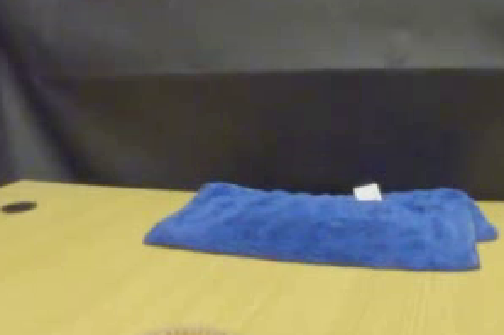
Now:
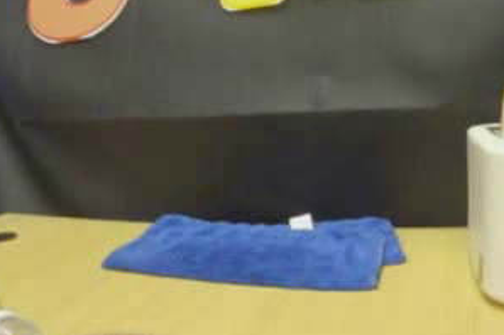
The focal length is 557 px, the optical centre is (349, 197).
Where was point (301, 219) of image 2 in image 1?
[367, 189]
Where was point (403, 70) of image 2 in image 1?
[490, 28]
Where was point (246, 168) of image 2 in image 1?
[299, 130]
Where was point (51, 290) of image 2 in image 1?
[86, 271]
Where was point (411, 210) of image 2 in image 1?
[486, 181]
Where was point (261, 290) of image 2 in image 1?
[343, 270]
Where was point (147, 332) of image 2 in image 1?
[222, 319]
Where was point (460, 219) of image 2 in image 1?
out of view
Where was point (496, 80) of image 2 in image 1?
out of view
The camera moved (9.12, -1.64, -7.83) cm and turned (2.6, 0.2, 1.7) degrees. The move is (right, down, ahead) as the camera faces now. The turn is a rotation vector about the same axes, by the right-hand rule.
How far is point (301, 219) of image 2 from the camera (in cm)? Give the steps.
Same point in image 1: (367, 189)
Lens distortion: small
With the camera's turn undone = (367, 189) rotated by (-2.6, -0.2, -1.7) degrees = (365, 214)
Parallax in x = 365 - 301 = 64 px
Pixels from centre = 365 - 349 = 16 px
Depth = (focal length * move right - pixels from centre * move ahead) / parallax = (557 * 9.12 - 16 * (-7.83)) / 64 = (5079.84 - (-125.28)) / 64 = 5205.12 / 64 = 81.3 cm
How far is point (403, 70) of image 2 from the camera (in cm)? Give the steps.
Same point in image 1: (490, 28)
Lens distortion: too large to triangulate
Depth ~ 72.4 cm
